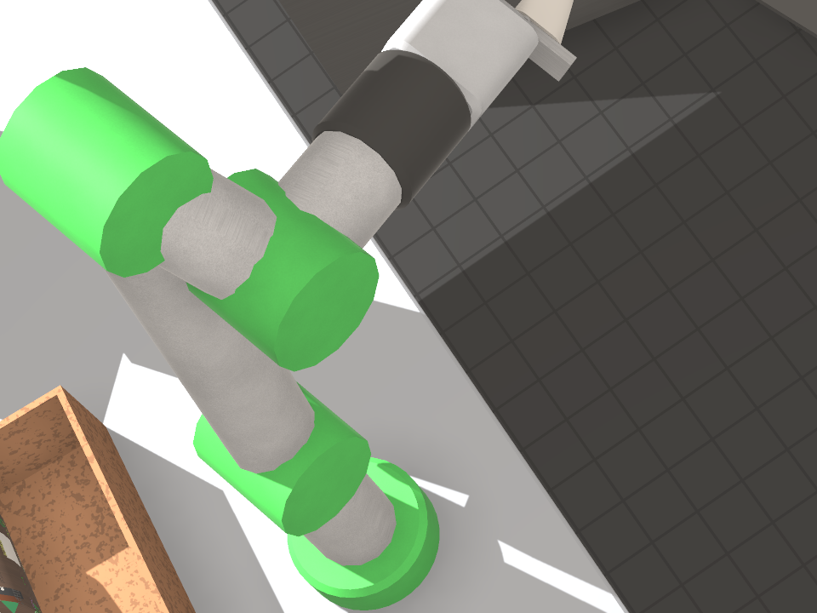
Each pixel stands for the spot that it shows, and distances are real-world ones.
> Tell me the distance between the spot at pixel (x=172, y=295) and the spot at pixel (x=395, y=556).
approx 0.37 m
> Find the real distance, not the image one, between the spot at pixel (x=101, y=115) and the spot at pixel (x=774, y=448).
~1.38 m
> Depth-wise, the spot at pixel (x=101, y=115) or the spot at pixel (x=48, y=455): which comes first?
That would be the spot at pixel (x=101, y=115).
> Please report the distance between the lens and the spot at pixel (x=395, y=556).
Around 1.65 m.
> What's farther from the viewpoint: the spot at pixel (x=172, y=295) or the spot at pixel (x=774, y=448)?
That's the spot at pixel (x=774, y=448).
